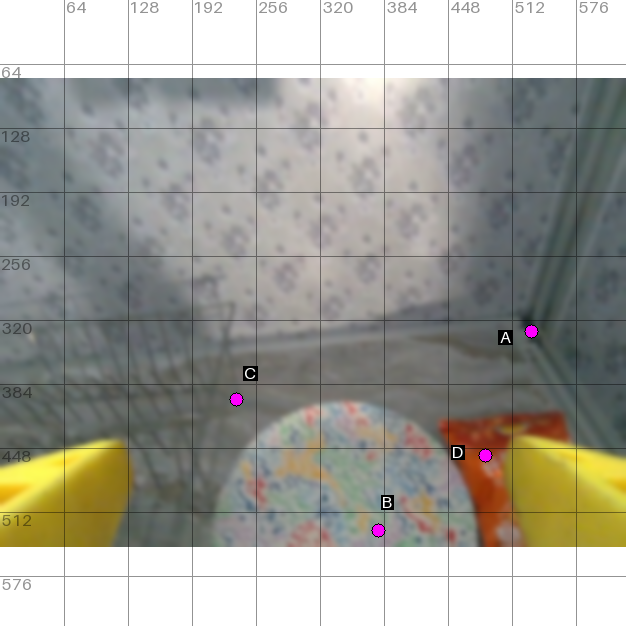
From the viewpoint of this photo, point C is fifty-one centimetres away.
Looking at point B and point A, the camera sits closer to point B.
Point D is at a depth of thirty-seven centimetres.
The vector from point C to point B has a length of twenty-four centimetres.
